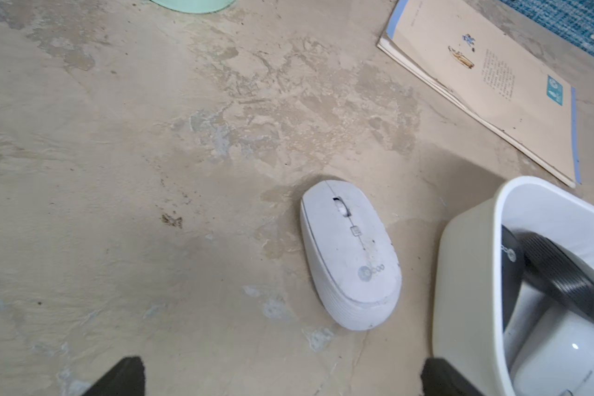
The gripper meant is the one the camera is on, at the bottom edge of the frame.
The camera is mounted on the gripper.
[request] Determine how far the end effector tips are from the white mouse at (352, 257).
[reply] Approximately 11 cm.
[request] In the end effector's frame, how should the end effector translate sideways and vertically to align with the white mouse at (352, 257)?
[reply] Right: 4 cm, down: 3 cm.
